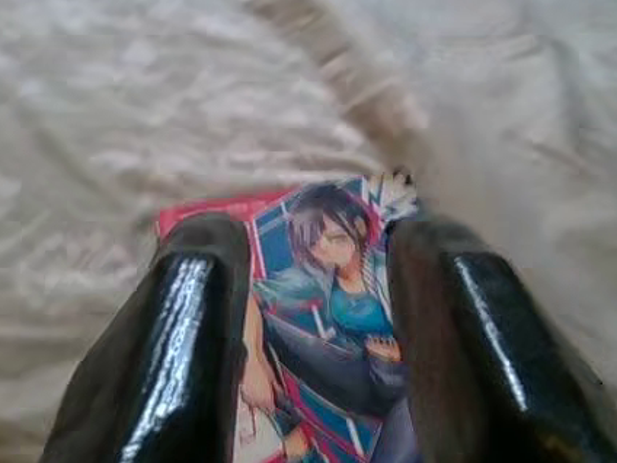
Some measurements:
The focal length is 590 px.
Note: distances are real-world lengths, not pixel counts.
Measure how far pixel 77,226 and pixel 109,210 are from each other.
2.0 cm.
Measure how far pixel 184,335 and pixel 63,261 are from each other.
Options: 115.1 cm | 26.4 cm | 70.5 cm | 43.2 cm
26.4 cm
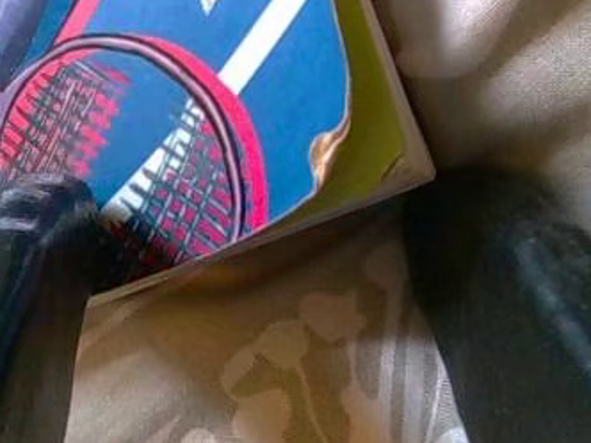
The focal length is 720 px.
Measure how far pixel 97,209 and pixel 534,72 are from each other.
Options: 3.9 cm | 9.1 cm | 13.9 cm | 5.9 cm
5.9 cm
Measure how far pixel 88,273 and pixel 38,303 are from each other.
Options: 2.8 cm | 10.3 cm | 5.3 cm | 1.4 cm
2.8 cm
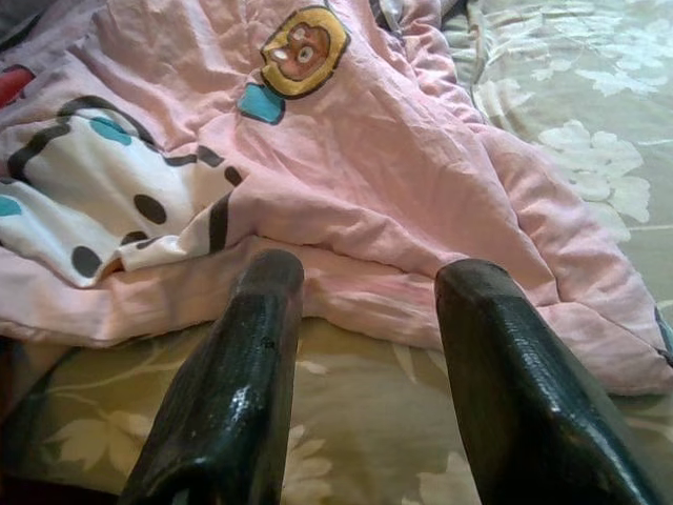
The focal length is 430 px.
Measure how far pixel 437,427 and pixel 42,114 are from each other.
Options: 72.8 cm | 15.3 cm | 33.4 cm
33.4 cm
Measure how far pixel 652,205 and pixel 433,435 are from each other.
Options: 38.0 cm | 21.5 cm
21.5 cm
